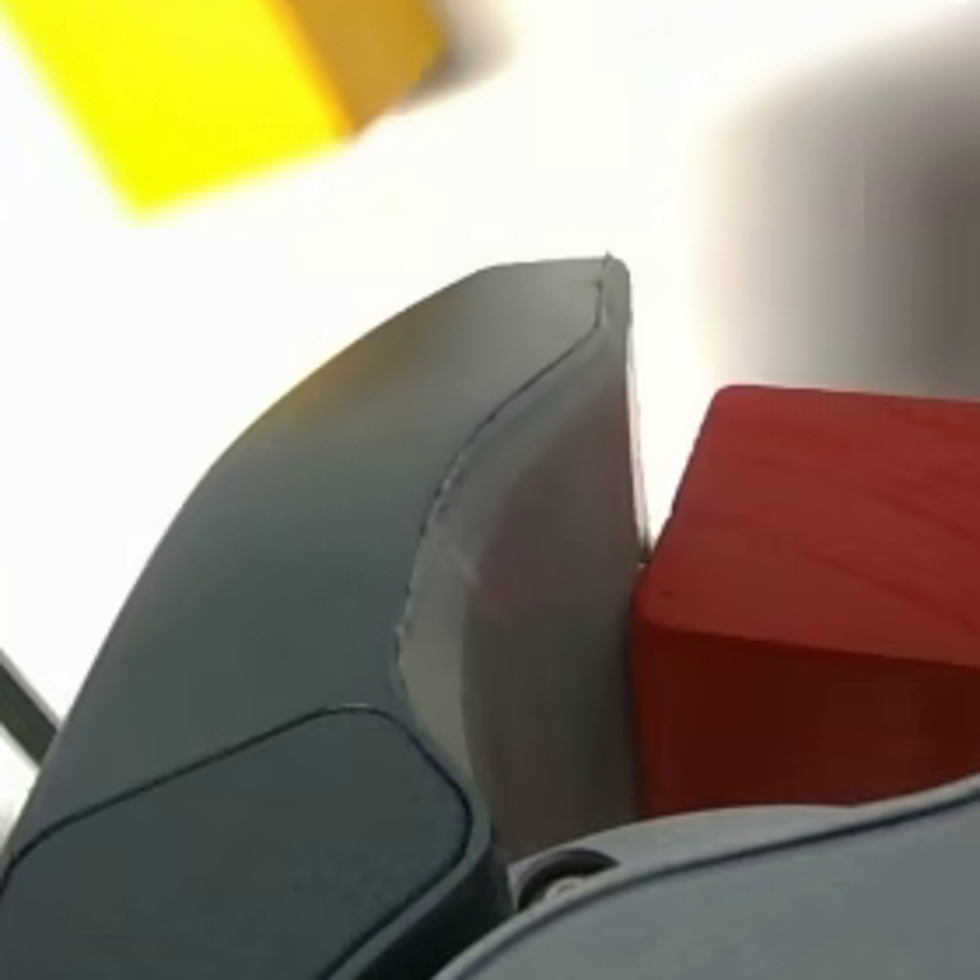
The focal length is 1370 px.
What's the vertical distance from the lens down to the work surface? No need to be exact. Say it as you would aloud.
Twenty centimetres

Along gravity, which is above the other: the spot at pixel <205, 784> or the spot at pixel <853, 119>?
The spot at pixel <205, 784>

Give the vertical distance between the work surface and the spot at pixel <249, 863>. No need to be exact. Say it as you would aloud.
Sixteen centimetres

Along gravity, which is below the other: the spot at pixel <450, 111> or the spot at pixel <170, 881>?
The spot at pixel <450, 111>

